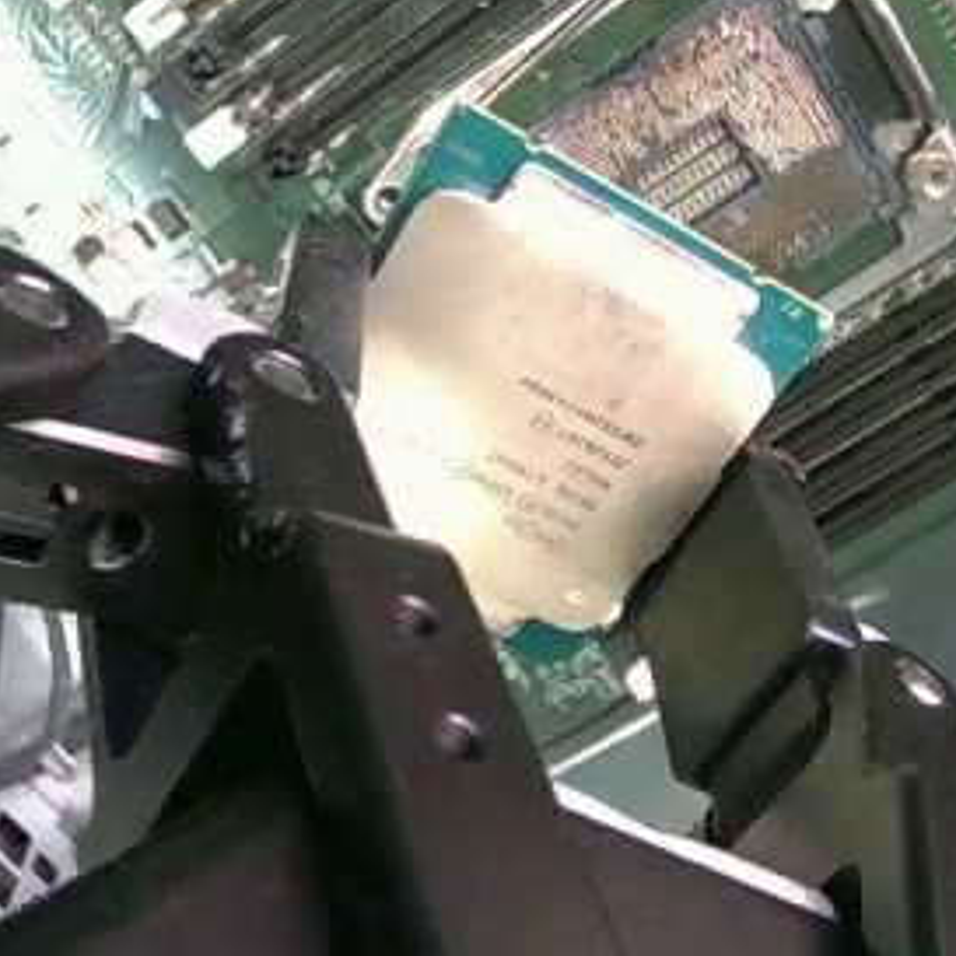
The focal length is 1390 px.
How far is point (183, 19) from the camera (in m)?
0.22
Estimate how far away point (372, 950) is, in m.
0.07
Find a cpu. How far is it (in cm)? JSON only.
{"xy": [544, 428], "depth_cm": 14.4}
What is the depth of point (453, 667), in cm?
8.4
